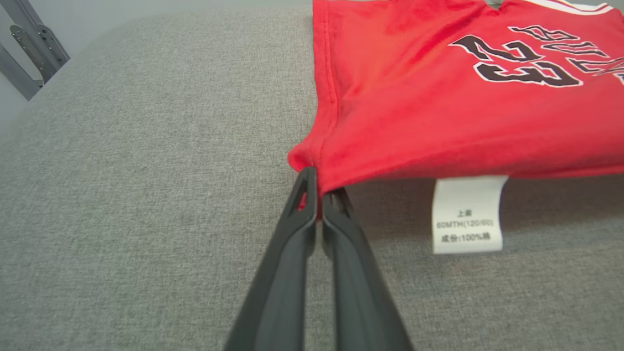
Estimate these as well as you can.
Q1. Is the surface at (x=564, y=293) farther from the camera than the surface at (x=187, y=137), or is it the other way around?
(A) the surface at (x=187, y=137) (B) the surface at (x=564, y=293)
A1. (A) the surface at (x=187, y=137)

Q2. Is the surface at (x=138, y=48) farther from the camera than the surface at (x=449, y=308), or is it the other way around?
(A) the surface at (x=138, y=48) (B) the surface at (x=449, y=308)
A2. (A) the surface at (x=138, y=48)

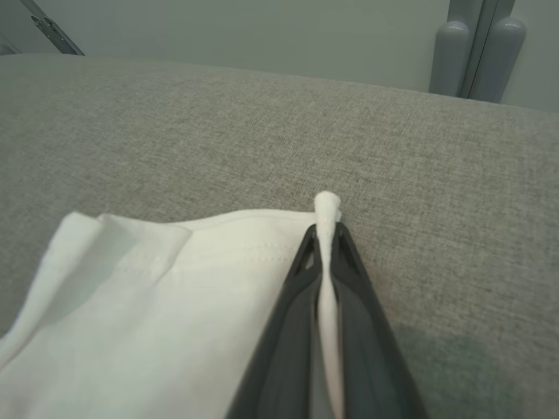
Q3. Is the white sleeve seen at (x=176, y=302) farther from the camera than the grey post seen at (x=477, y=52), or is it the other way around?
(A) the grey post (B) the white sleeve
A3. (A) the grey post

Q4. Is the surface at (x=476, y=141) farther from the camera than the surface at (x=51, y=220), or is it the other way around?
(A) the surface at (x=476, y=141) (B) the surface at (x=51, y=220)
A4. (B) the surface at (x=51, y=220)

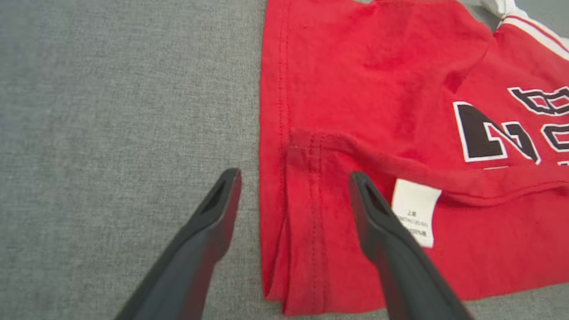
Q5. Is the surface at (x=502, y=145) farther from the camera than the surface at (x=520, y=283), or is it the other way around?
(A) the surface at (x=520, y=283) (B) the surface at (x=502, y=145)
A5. (B) the surface at (x=502, y=145)

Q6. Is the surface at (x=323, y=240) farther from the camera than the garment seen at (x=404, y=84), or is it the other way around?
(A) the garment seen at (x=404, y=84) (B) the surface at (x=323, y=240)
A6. (A) the garment seen at (x=404, y=84)

